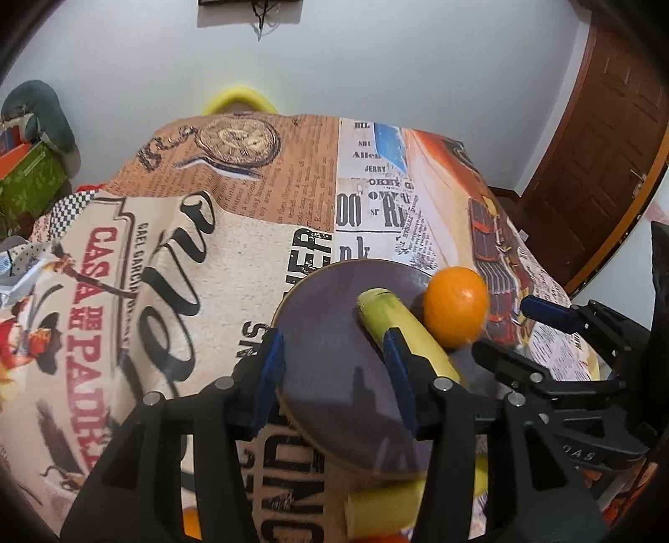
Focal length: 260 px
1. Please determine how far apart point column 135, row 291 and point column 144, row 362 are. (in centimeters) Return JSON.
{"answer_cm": 7.4}
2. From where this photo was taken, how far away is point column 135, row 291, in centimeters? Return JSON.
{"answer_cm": 17.8}
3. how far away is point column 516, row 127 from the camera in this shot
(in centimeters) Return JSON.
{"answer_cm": 123.4}
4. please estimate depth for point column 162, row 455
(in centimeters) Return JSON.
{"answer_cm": 4.1}
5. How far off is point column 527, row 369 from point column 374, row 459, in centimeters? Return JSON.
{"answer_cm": 10.3}
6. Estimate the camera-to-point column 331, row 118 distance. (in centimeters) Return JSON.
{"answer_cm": 42.5}
